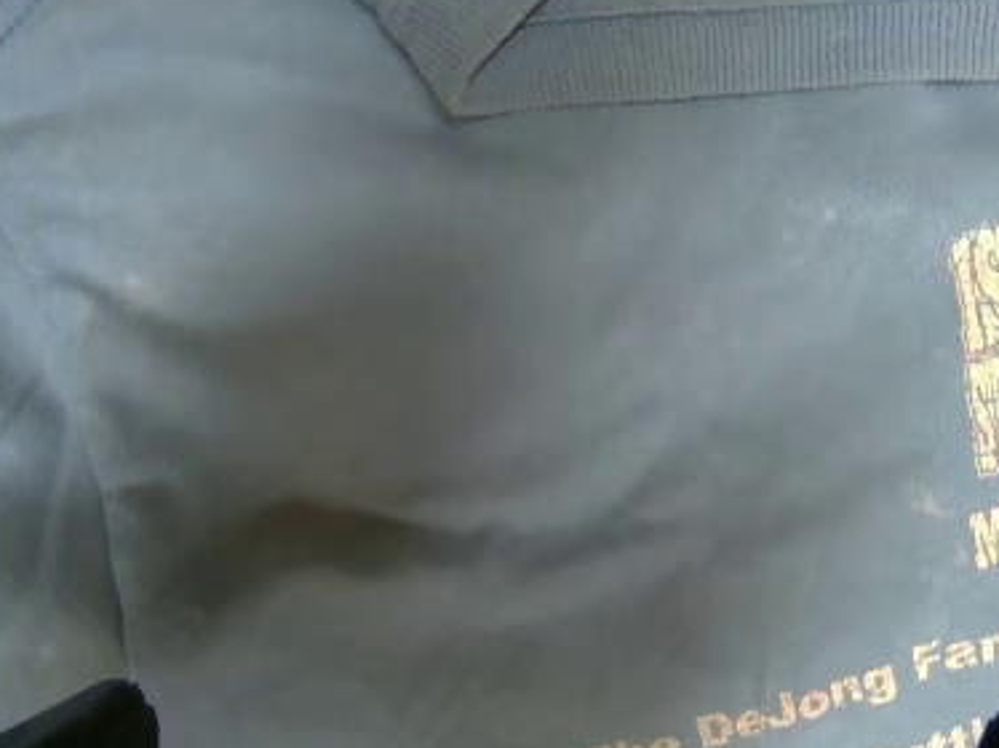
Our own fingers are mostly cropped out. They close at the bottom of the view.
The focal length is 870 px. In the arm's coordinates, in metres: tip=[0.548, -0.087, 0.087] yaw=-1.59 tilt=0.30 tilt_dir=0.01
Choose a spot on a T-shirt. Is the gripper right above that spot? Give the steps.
T-shirt: at (588, 447)
Spot straight below the gripper: (570, 516)
Offset right in the image ≈ 0.004 m
Offset up in the image ≈ 0.015 m
Image right, in the arm's axes = (cos(yaw), sin(yaw)) = (cos(-1.59), sin(-1.59)) = (-0.019, -1.000)
Image up, in the arm's axes = (-sin(yaw), cos(yaw)) = (1.000, -0.019)
Move = offset right * image right + offset up * image up = 0.004 * (-0.019, -1.000) + 0.015 * (1.000, -0.019) = (0.015, -0.004) m
New position = tip + move = (0.548, -0.087) + (0.015, -0.004) = (0.563, -0.091) m
Distance to move = sqrt(0.015^2 + (-0.004)^2) = 0.016 m
Lined up (within 0.02 m)? 0.016 < 0.02, so yes
